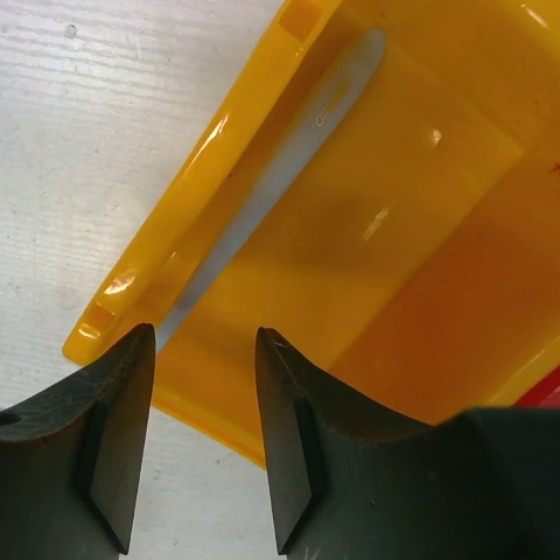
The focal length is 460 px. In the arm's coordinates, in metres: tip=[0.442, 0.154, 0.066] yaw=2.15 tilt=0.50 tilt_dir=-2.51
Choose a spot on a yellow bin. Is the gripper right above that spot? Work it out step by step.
Yellow bin: at (418, 259)
Going straight down, the gripper lands at: (205, 305)
Offset right in the image ~ 0.091 m
Offset up in the image ~ 0.007 m
Image right, in the arm's axes = (cos(yaw), sin(yaw)) = (cos(2.15), sin(2.15)) = (-0.547, 0.837)
Image up, in the arm's axes = (-sin(yaw), cos(yaw)) = (-0.837, -0.547)
Move = offset right * image right + offset up * image up = 0.091 * (-0.547, 0.837) + 0.007 * (-0.837, -0.547) = (-0.056, 0.072) m
New position = tip + move = (0.442, 0.154) + (-0.056, 0.072) = (0.386, 0.226) m
Distance to move = sqrt((-0.056)**2 + 0.072**2) = 0.091 m
Lined up (within 0.02 m)? 0.091 >= 0.02, so no
